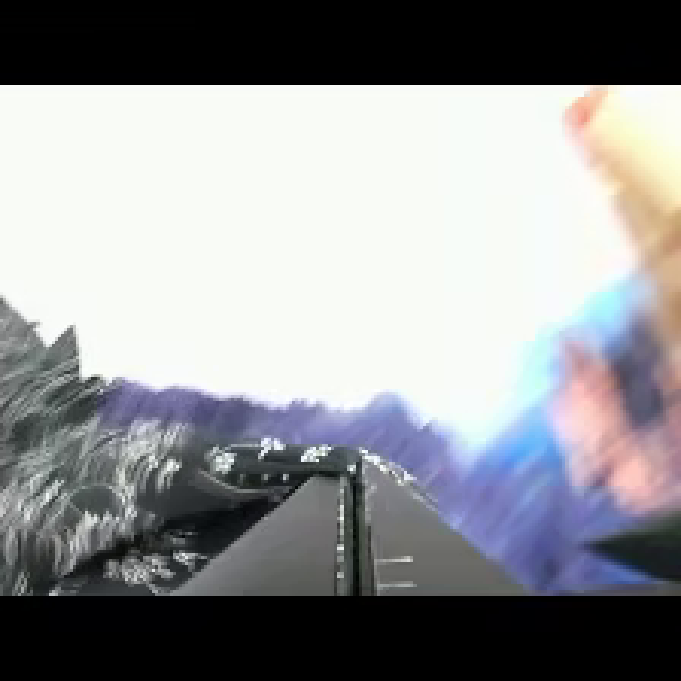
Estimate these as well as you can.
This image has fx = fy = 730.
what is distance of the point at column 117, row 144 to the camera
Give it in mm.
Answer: 669 mm.
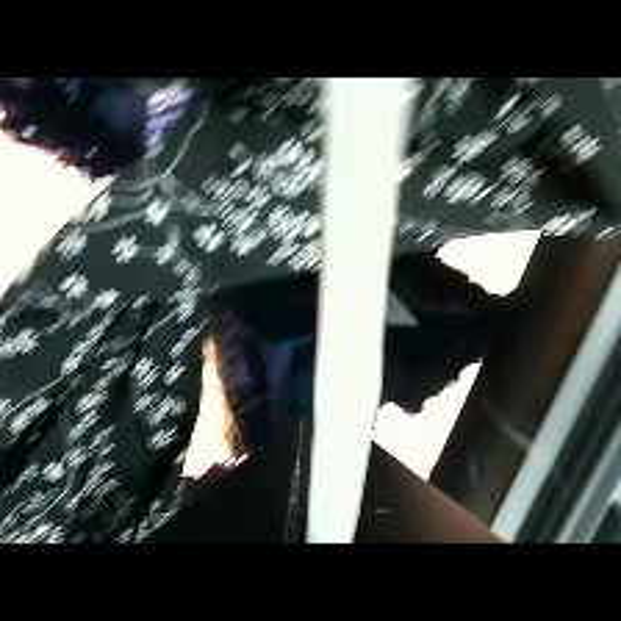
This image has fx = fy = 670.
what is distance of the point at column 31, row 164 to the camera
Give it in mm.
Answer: 278 mm.
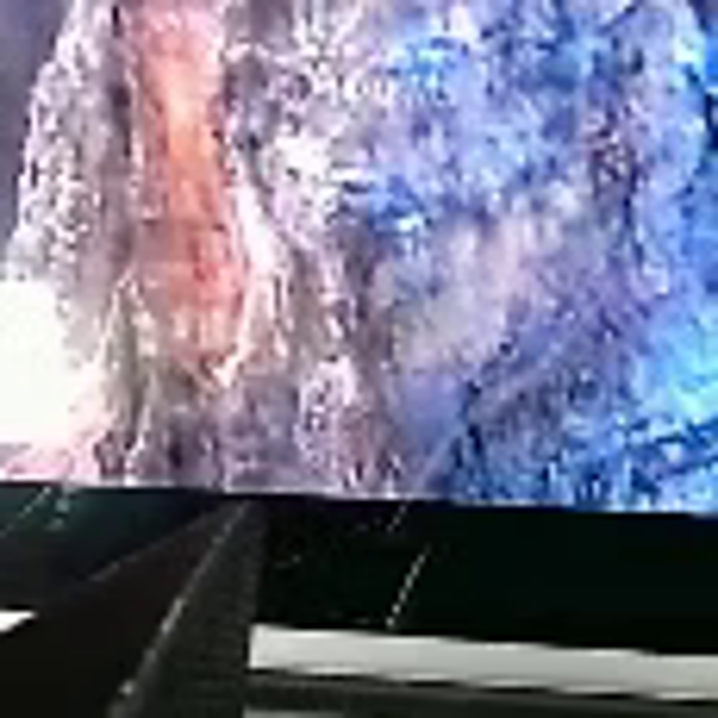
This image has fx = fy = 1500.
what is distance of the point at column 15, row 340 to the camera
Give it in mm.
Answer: 369 mm.
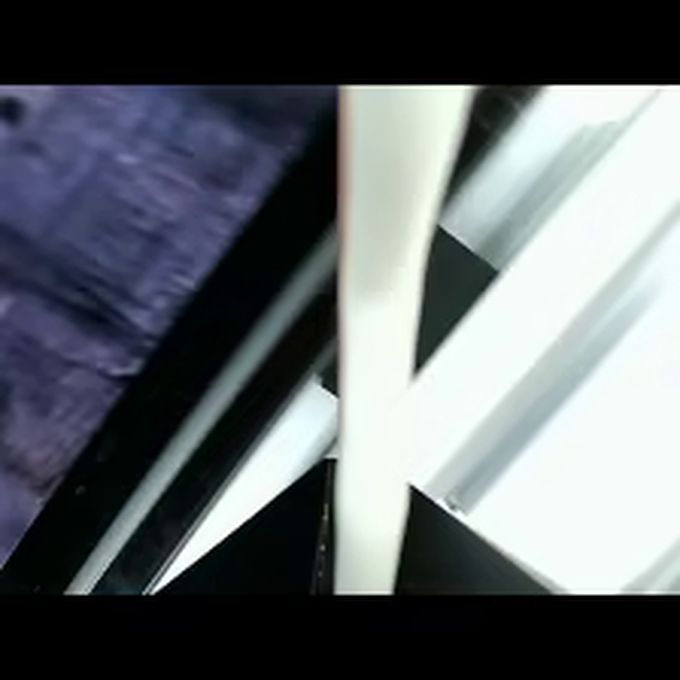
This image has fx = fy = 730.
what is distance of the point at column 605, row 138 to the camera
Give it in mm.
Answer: 343 mm.
